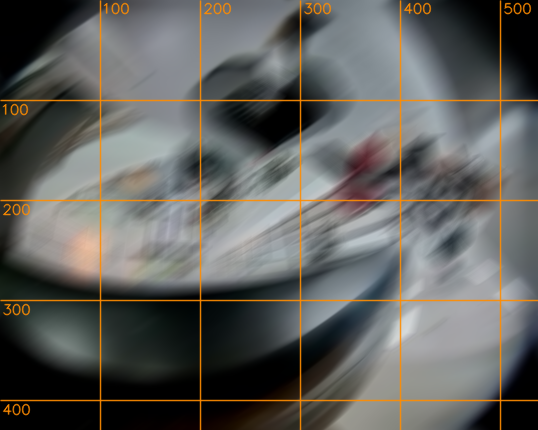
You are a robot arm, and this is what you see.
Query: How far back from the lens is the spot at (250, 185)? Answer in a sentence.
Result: It's about 3.25m away.
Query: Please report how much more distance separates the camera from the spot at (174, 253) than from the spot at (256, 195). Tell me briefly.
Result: 2.89m behind.
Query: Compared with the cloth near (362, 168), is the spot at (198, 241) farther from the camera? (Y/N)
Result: Y
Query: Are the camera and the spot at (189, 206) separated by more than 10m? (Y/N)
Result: N
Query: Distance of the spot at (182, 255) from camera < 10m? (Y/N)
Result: Y
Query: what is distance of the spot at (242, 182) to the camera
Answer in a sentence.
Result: The depth is 4.06m.
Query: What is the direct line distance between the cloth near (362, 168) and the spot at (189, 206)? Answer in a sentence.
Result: It's about 7.77m.
